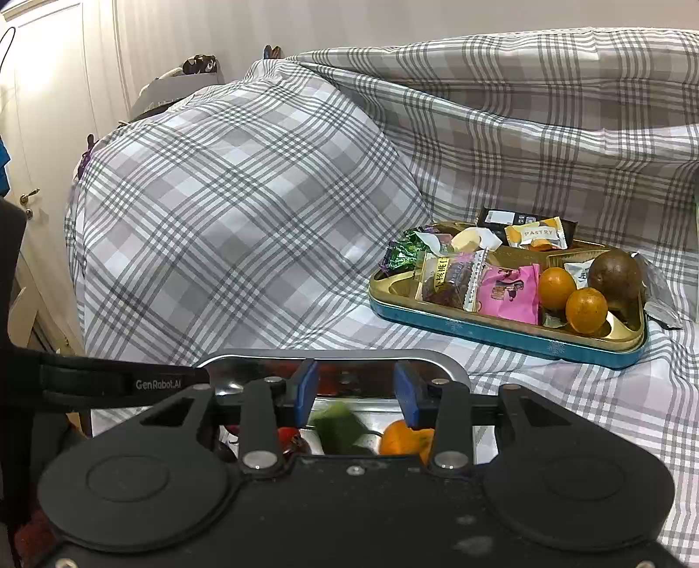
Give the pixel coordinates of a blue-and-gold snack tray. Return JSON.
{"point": [503, 334]}

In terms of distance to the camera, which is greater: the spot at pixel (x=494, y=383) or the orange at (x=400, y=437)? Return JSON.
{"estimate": "spot at pixel (x=494, y=383)"}

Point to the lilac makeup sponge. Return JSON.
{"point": null}

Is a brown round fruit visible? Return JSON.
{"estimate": true}

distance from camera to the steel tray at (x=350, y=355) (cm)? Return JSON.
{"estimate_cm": 25.9}

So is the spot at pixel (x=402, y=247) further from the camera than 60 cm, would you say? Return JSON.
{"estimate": false}

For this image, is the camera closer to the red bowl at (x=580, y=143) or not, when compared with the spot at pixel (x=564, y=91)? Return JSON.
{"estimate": null}

